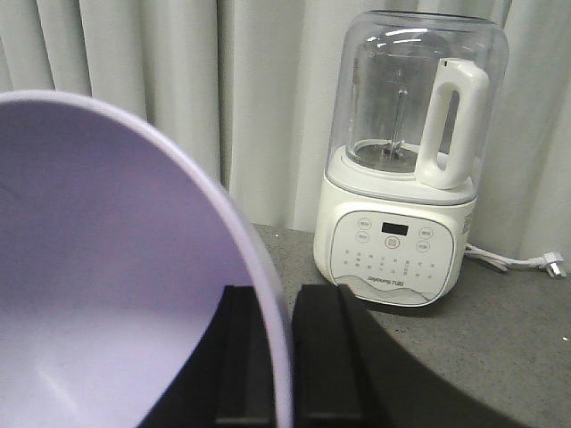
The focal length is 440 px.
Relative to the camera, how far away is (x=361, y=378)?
0.252ft

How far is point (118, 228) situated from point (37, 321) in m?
0.048

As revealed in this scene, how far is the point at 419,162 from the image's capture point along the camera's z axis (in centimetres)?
56.8

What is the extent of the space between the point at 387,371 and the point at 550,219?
73.8cm

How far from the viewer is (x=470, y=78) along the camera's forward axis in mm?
494

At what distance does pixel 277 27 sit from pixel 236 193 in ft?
0.933

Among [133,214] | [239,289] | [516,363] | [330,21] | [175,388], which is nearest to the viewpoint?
[175,388]

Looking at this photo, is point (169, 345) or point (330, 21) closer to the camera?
point (169, 345)

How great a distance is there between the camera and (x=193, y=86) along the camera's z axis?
2.364 feet

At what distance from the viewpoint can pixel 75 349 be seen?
16.6 cm

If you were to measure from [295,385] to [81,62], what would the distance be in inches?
31.47

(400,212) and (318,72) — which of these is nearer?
(400,212)

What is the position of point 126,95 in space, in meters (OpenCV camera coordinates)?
(-0.268, -0.176, 0.752)

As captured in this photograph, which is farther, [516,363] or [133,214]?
[516,363]

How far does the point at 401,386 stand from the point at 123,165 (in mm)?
102

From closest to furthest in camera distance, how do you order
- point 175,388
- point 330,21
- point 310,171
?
point 175,388
point 330,21
point 310,171

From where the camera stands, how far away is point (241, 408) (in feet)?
0.232

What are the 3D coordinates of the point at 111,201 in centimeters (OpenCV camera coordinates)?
(-5.8, 0.0, 14.9)

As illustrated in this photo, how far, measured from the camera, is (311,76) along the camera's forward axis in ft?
2.234

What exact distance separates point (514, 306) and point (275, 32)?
527 millimetres

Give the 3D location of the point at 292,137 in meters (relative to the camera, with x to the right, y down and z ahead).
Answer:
(0.012, -0.104, 0.739)

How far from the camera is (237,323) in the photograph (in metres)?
0.093

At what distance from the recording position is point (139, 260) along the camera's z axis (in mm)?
159
